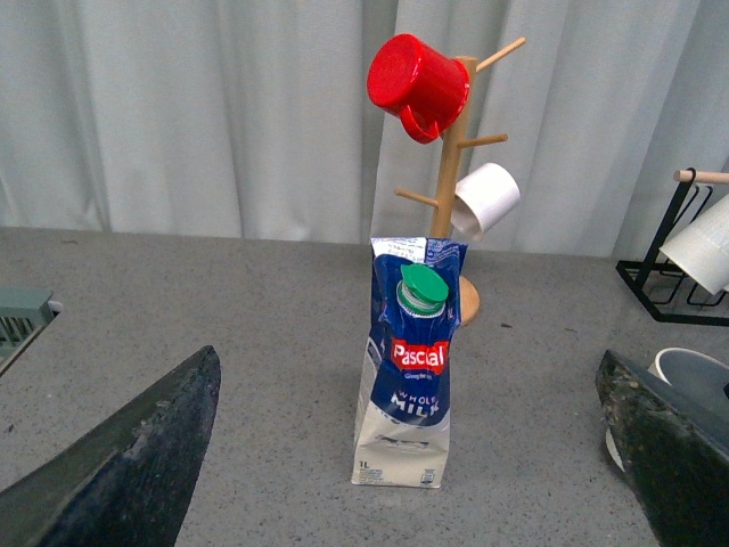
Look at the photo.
Camera distance of the spot at (606, 121)? Roughly is fine.
Answer:
~60 centimetres.
Judge whether the spot at (324, 410) lies more than 30 centimetres away from the camera.
Answer:
Yep.
What depth does the camera see the spot at (248, 440) at? Roughly is fine.
Answer:
~40 centimetres.
How far away from the viewer does the spot at (120, 139) sit? Roughly is fine.
Answer:
~62 centimetres.
So how far away from us is the spot at (357, 335) in this picture? Roughly is fine.
Answer:
~53 centimetres.
Measured from the camera, is the spot at (115, 501) farther than the spot at (391, 303)?
Answer:
Nope.
Length of the straight line joining the spot at (248, 440) and the spot at (391, 303)? Roughly is fine.
Answer:
~21 centimetres.
What's the 3D distance the spot at (120, 139) to the spot at (606, 121)? Roughly is fine.
Answer:
~66 centimetres.
